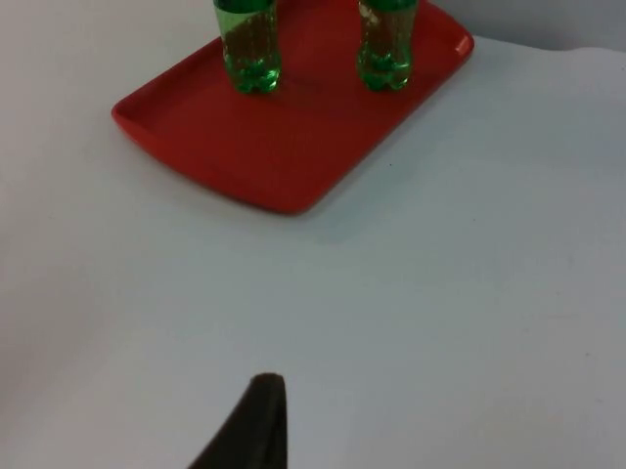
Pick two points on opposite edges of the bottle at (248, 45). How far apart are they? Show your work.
Physical span ≈ 5.6 cm
Opposite edges: (223, 47), (277, 43)
Apparent span = √((277 - 223)² + (47 - 43)²) = 54 px
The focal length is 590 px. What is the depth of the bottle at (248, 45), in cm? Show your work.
Depth = focal length × physical span / apparent span = 590 × 5.6 / 54 = 61.2 cm
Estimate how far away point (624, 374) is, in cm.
42.3
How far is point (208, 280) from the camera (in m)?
0.494
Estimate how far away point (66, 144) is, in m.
0.621
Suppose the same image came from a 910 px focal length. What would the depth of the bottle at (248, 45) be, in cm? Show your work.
Depth = focal length × physical span / apparent span = 910 × 5.6 / 54 = 94.4 cm
